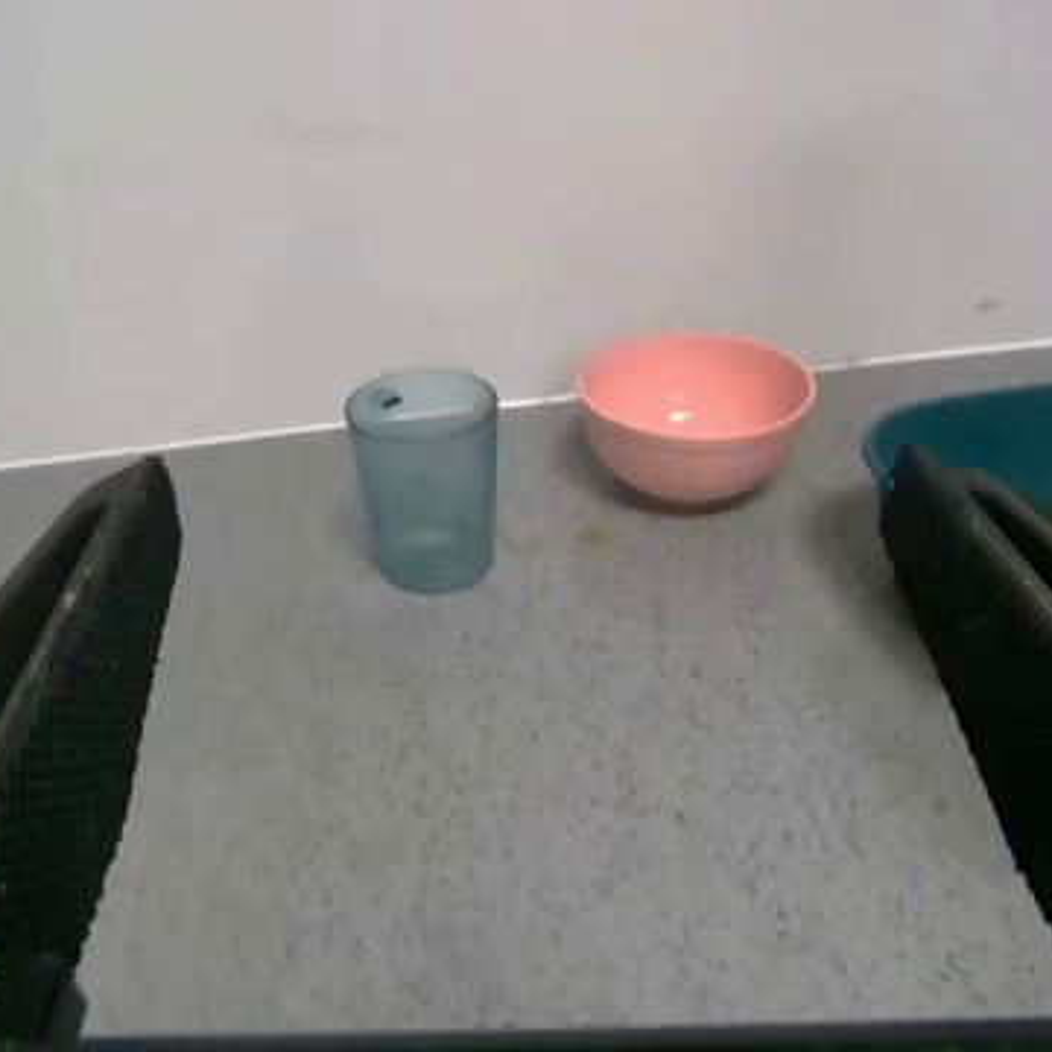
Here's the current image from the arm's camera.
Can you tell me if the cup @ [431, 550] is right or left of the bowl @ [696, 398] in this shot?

Left.

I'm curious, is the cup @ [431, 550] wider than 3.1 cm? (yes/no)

Yes.

